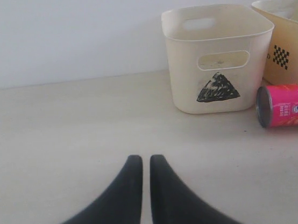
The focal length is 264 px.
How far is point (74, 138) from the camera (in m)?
0.458
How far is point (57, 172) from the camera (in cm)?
39.0
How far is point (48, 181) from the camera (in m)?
0.375
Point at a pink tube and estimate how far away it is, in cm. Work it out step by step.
Position in the image: (291, 104)
Edge pixels: (287, 84), (290, 125)
Span in pixels = √((290 − 287)² + (125 − 84)²) = 41 px
Physical span ≈ 5.9 cm
Depth = focal length × physical span / span in pixels = 264 × 5.9 / 41 = 38.0 cm
